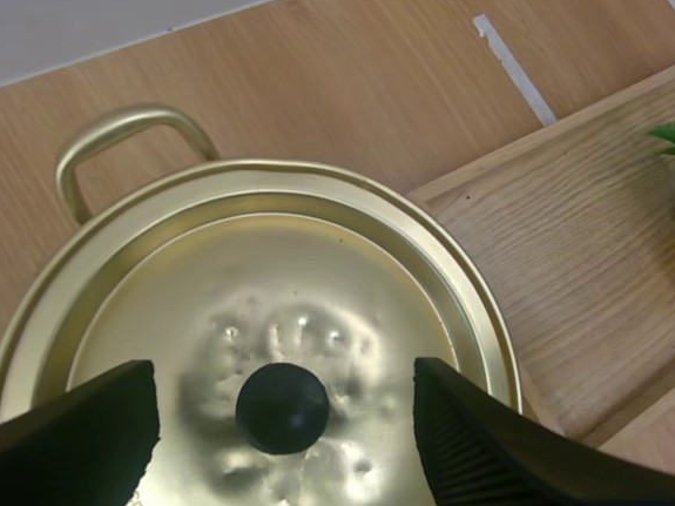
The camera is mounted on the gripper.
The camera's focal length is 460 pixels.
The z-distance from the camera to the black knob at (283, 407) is 12.1 centimeters.
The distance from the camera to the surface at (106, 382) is 9.3 centimeters.
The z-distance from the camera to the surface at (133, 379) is 10.3 centimeters.
